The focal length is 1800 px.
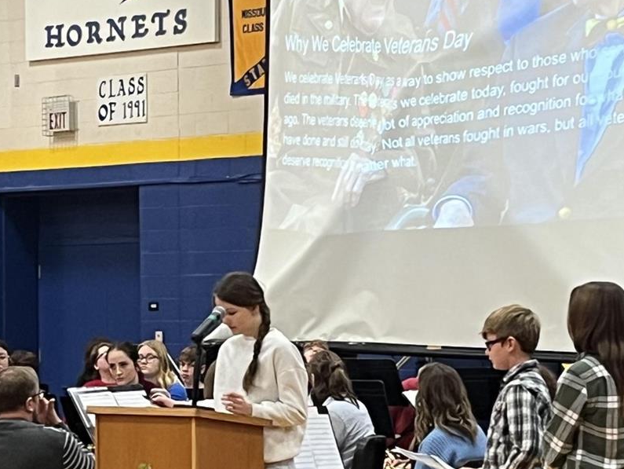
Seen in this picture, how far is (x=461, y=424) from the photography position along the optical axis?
24.5ft

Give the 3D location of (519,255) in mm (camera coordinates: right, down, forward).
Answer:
(1077, 111, 9391)

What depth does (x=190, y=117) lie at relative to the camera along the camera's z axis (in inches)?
556

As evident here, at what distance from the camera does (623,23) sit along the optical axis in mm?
9211

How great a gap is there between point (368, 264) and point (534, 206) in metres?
1.03

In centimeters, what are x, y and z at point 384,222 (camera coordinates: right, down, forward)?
(39, -6, 986)

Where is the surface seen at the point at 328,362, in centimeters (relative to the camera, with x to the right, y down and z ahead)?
(8, 62, 868)

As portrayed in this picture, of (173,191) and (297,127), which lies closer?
(297,127)

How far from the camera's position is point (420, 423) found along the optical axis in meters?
7.54

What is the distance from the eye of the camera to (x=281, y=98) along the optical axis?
34.2ft

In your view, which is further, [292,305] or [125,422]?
[292,305]

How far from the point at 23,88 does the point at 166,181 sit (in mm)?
1728

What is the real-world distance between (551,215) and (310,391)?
66.1 inches

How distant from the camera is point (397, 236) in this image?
32.2 ft

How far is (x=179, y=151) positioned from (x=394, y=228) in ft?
15.2

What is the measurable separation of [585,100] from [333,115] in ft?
5.26

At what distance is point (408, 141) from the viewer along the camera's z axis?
9909 millimetres

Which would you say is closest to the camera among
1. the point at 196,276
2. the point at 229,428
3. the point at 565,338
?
the point at 229,428

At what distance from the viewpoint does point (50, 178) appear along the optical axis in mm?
14885

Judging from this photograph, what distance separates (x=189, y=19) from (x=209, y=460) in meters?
8.25

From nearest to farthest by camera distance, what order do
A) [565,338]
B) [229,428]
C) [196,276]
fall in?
[229,428]
[565,338]
[196,276]

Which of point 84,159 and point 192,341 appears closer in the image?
point 192,341

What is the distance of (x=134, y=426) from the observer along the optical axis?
637 cm
